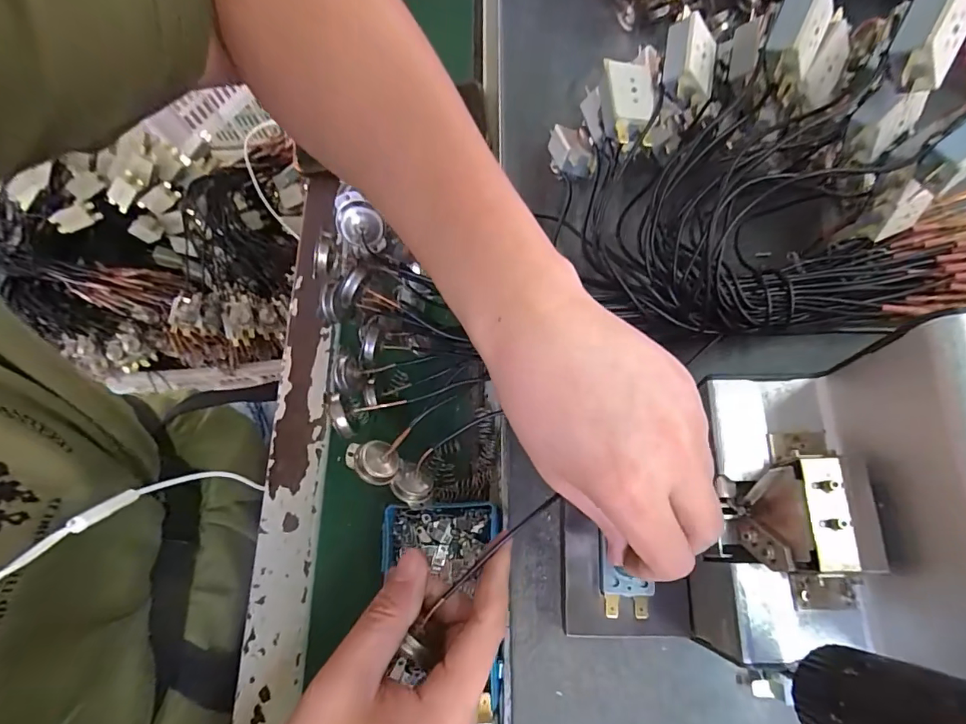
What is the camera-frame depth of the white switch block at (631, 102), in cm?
27.7
